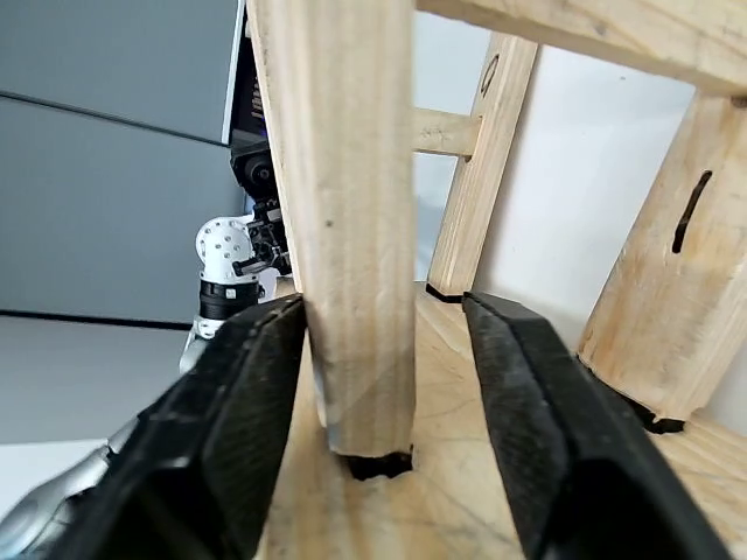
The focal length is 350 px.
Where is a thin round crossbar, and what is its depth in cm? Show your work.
Location: (444, 131)
Endpoints: (442, 154), (446, 114)
Size in pixels = √((446 − 442)² + (154 − 114)²) = 40 px
Actual size ≈ 2.5 cm
Distance = focal length × actual size ÷ size in pixels = 350 × 2.5 ÷ 40 = 21.9 cm
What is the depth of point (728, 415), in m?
0.120
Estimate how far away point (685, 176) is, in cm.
12.0
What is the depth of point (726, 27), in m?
0.087
